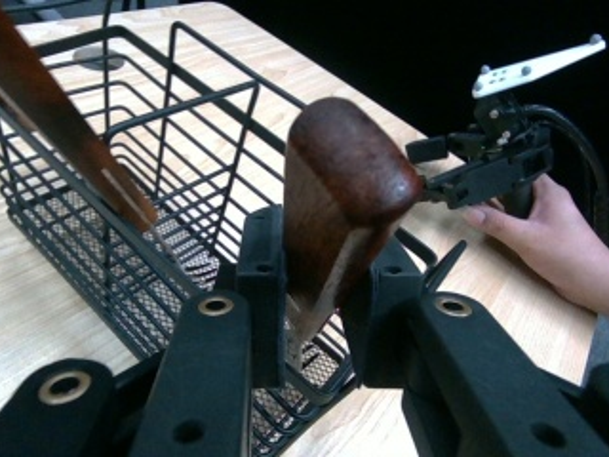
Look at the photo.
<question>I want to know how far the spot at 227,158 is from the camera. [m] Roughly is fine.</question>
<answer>Roughly 0.37 meters.</answer>
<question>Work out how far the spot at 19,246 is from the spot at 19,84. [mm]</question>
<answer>It comes to 209 millimeters.</answer>
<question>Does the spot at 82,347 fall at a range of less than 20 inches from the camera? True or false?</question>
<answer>true</answer>
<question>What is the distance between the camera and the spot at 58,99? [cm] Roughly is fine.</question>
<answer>Its depth is about 9 centimeters.</answer>
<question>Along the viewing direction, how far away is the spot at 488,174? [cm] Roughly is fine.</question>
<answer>Maybe 34 centimeters.</answer>
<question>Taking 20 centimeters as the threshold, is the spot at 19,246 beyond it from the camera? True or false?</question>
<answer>true</answer>
